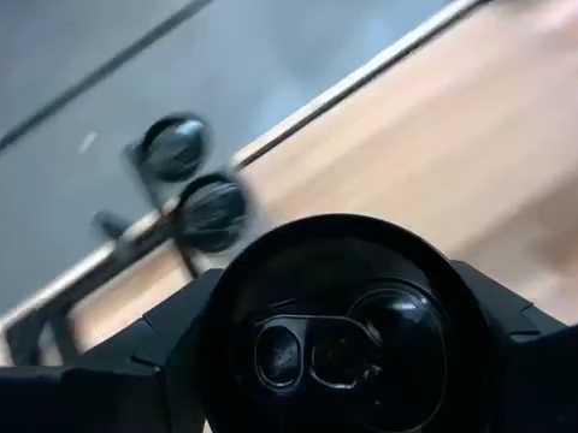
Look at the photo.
1. Depth estimate for pixel (337, 209), please. (Unit: centimeters)
39.9
2. which is deeper pixel (488, 110) or the can at (346, 325)
pixel (488, 110)
3. Find the distance between pixel (517, 188) and the camera. (Unit: centimeters)
37.6
4. Report the point-to-point distance between pixel (503, 171) and pixel (517, 188). (Unit: centimeters)
2.0
